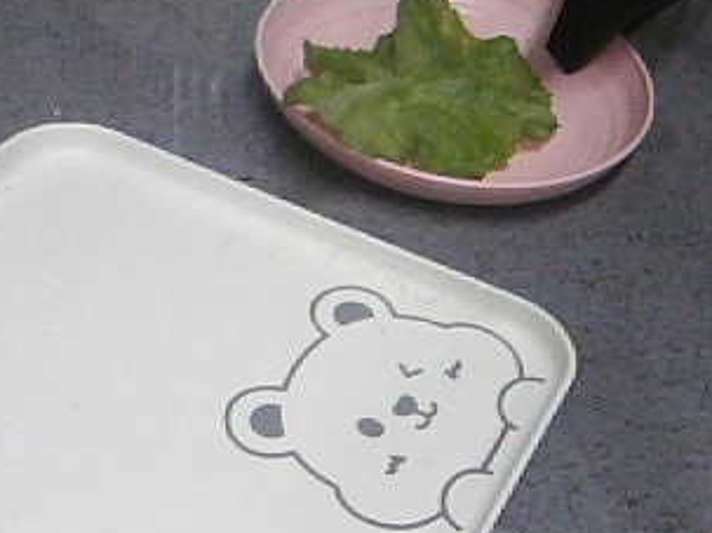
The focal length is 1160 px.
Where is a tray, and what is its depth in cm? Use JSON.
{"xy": [132, 430], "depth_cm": 42.3}
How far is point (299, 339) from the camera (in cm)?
46.5
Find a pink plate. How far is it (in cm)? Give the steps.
Location: (341, 3)
Edges: (256, 49), (653, 115)
Apparent span = √((653 - 256)² + (115 - 49)²) = 402 px
Physical span ≈ 19.4 cm
Distance = focal length · physical span / apparent span = 1160 · 19.4 / 402 = 56.0 cm
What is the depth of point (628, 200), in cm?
56.1
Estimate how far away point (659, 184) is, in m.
0.571
